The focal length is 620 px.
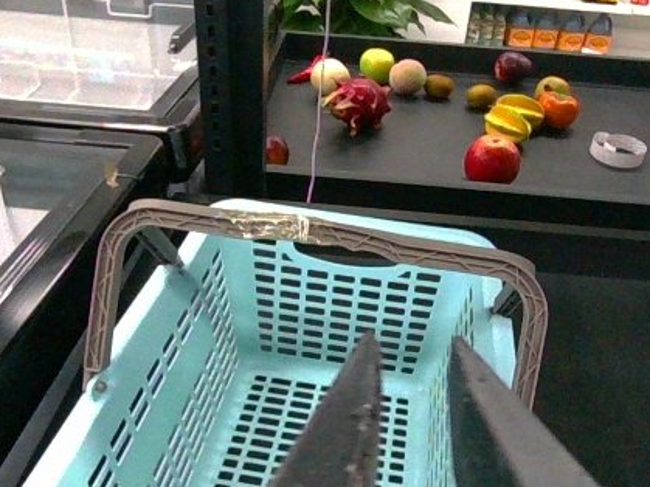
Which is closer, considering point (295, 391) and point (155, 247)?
point (155, 247)

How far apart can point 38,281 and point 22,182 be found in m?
0.298

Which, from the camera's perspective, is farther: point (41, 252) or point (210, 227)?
point (41, 252)

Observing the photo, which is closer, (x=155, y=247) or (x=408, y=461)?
(x=155, y=247)

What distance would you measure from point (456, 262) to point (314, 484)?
1.042 ft

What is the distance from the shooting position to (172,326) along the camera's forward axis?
1.686ft

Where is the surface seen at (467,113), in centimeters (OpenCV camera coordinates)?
(31.8, -28.8, 136.2)

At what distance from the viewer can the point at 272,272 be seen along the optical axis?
64.0cm

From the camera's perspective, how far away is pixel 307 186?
97.6cm

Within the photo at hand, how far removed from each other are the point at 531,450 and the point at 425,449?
1.872ft

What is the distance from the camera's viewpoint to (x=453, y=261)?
14.72 inches

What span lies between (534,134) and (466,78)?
319 mm

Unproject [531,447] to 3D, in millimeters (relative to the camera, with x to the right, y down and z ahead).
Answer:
(25, 24, 73)

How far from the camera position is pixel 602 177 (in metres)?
1.144

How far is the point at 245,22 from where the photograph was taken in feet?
2.548

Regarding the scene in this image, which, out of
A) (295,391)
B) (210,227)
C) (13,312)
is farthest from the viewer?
(295,391)

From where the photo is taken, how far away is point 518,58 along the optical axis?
1.496 meters

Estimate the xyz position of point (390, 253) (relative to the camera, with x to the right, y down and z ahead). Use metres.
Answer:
(0.039, 0.006, 0.372)

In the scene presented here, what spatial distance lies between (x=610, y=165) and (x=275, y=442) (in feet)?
2.966

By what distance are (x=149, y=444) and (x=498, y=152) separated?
79.2 centimetres

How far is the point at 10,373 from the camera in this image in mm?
510

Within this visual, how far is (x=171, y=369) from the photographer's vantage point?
0.511 metres

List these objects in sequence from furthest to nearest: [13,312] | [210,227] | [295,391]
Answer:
[295,391]
[13,312]
[210,227]
